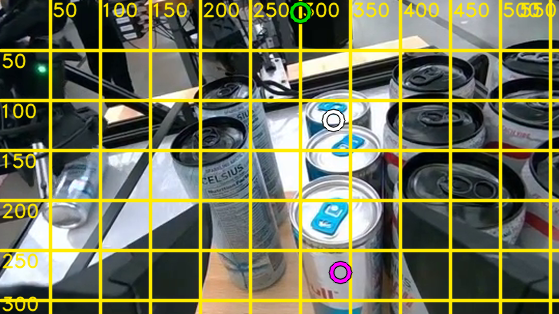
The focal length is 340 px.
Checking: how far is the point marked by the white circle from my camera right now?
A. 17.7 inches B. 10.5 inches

B

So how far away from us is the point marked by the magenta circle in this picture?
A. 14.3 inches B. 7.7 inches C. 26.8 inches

B

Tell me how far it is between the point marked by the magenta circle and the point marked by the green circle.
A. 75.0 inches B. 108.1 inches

B

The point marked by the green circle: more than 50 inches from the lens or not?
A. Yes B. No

A

